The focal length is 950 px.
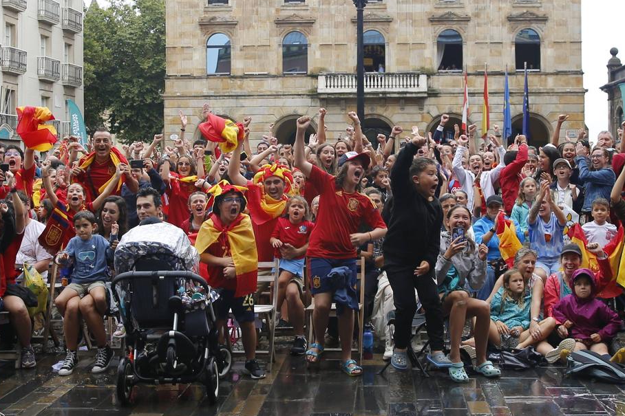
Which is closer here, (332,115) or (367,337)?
(367,337)

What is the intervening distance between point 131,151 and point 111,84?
123ft

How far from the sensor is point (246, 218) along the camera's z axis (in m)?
8.03

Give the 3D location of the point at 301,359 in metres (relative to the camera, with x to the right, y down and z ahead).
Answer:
(-0.10, 1.38, 8.69)

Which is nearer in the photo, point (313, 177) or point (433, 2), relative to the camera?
point (313, 177)

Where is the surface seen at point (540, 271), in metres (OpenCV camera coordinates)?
(2.16, 0.60, 8.98)

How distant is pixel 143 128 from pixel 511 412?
4495cm

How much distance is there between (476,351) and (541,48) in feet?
115

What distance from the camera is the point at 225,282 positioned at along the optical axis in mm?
7995

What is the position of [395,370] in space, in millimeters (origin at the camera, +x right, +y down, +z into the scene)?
(719, 1401, 8239)

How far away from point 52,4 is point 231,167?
1401 inches

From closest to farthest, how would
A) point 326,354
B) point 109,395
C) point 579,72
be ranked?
point 109,395 < point 326,354 < point 579,72

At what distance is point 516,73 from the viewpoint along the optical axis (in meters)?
41.1

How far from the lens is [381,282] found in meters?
9.21

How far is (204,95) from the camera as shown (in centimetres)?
4126

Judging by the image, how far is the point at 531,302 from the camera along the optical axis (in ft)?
29.4

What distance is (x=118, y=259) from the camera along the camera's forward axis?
23.1 feet

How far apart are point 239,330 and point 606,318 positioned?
11.0 feet

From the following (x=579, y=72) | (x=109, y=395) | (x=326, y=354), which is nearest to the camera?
(x=109, y=395)

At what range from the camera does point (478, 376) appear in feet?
26.1

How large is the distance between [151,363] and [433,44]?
117ft

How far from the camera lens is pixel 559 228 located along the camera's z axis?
948cm

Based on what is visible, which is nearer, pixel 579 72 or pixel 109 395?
pixel 109 395
